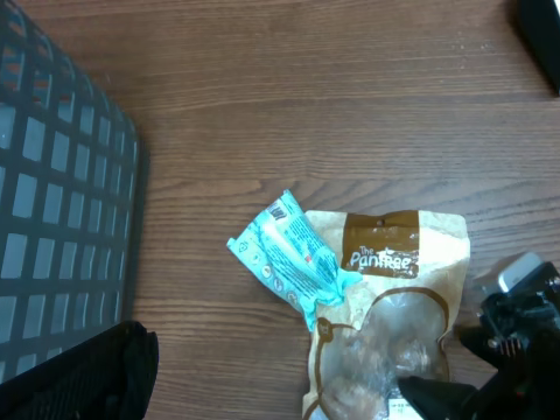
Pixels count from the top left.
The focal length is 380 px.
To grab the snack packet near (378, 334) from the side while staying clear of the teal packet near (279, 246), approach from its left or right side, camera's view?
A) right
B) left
A

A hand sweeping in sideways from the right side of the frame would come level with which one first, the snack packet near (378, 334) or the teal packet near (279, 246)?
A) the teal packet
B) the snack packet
B

